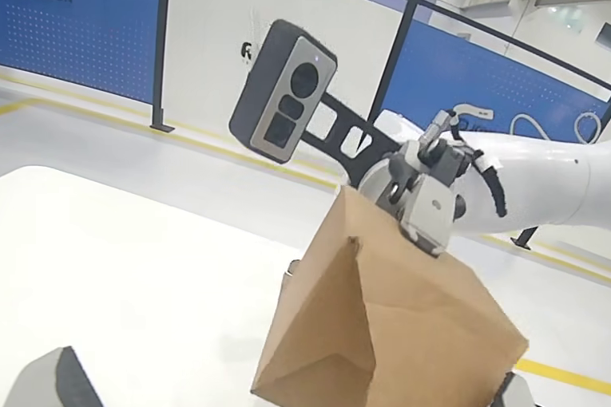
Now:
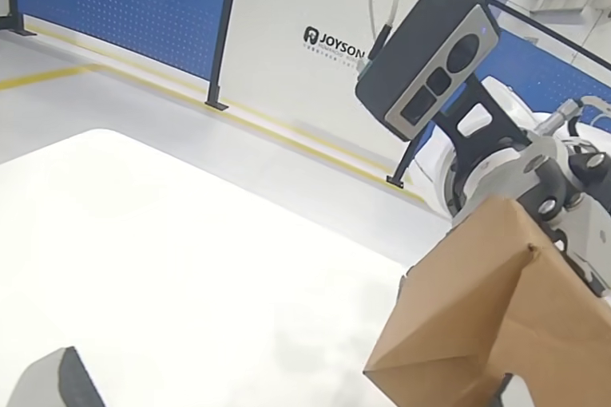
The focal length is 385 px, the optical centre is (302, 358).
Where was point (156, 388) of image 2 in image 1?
out of view
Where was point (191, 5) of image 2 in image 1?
[125, 32]
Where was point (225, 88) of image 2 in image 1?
[168, 110]
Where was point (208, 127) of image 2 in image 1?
[156, 150]
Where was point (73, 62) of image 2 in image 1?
[10, 99]
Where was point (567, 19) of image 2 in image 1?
[496, 12]
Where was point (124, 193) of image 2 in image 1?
[57, 230]
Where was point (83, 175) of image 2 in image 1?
[12, 217]
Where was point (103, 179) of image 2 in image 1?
[34, 218]
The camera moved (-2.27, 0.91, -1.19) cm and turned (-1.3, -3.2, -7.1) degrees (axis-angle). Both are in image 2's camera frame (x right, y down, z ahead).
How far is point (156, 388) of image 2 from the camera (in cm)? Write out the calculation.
Match in image 1: out of view, so can't triangulate
Depth ≈ 29.8 cm
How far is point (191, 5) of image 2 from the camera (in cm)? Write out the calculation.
Match in image 1: (125, 32)
Lens distortion: too large to triangulate
Depth ≈ 228.1 cm
